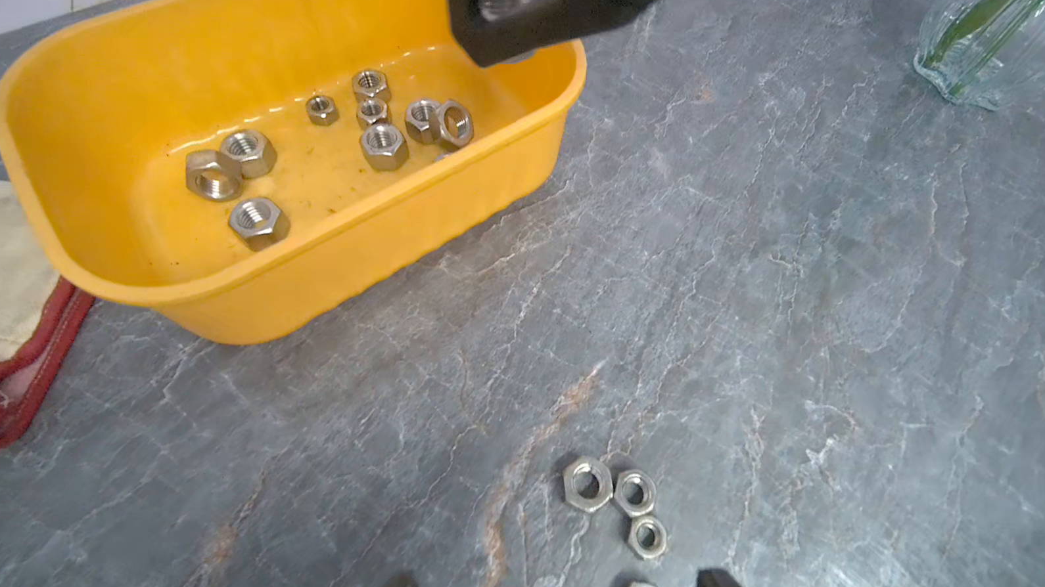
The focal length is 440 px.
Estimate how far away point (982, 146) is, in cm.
33.5
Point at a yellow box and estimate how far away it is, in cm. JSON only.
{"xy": [133, 89], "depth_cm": 22.9}
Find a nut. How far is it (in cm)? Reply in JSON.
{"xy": [212, 171], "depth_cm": 23.7}
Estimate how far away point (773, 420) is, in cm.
23.0
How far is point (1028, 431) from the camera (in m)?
0.241
